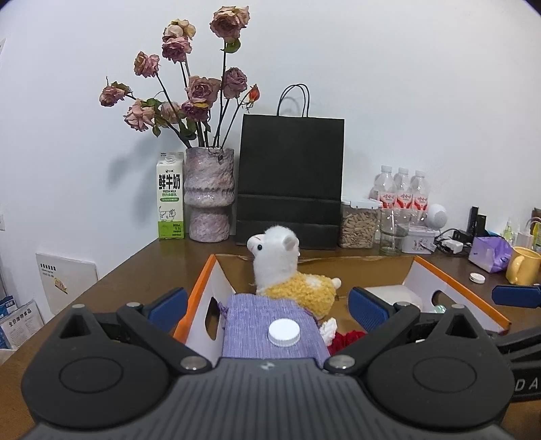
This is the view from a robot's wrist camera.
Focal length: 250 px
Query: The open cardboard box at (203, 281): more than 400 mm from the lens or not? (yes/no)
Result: no
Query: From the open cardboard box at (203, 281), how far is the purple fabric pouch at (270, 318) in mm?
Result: 86
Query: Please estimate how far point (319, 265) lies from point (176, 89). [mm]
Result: 656
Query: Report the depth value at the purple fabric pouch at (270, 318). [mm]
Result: 253
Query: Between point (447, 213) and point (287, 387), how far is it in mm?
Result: 909
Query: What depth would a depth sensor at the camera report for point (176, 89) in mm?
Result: 652
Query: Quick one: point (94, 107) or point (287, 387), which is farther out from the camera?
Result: point (94, 107)
